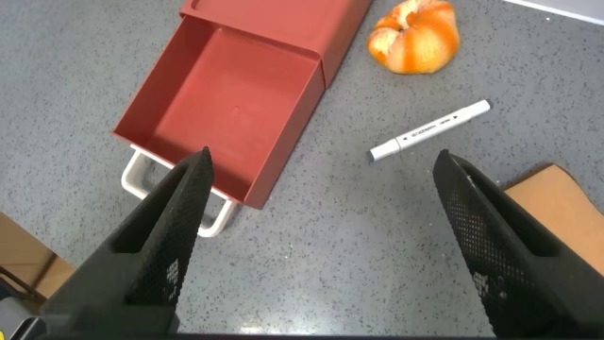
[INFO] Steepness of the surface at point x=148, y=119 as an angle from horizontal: 89°
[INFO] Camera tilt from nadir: 20°
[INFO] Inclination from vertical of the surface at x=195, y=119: 87°
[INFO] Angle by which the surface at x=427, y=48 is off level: 33°
